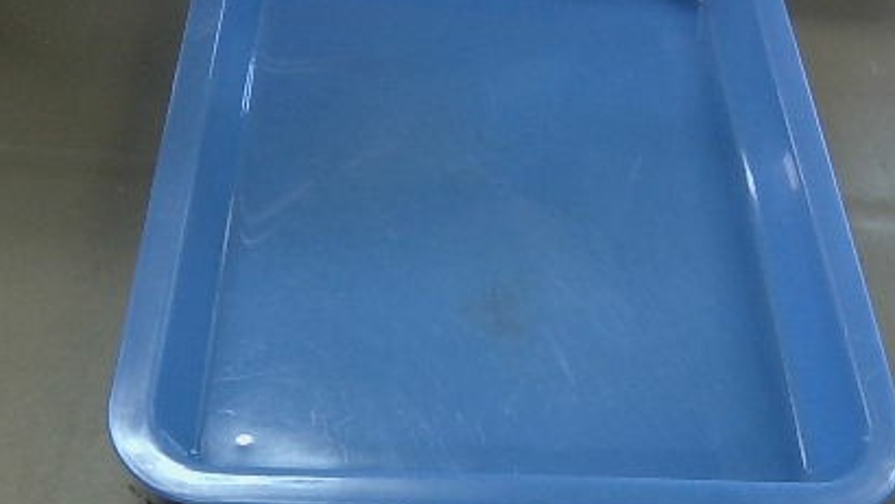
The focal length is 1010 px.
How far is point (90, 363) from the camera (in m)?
0.36
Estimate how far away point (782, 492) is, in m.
0.33
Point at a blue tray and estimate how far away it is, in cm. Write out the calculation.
Pixel: (496, 245)
Edge pixels: (153, 190), (841, 210)
Span in pixels = √((841 − 153)² + (210 − 190)²) = 688 px
True span ≈ 26.3 cm
Depth = focal length × true span / span in pixels = 1010 × 26.3 / 688 = 38.6 cm
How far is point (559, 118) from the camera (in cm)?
45.7
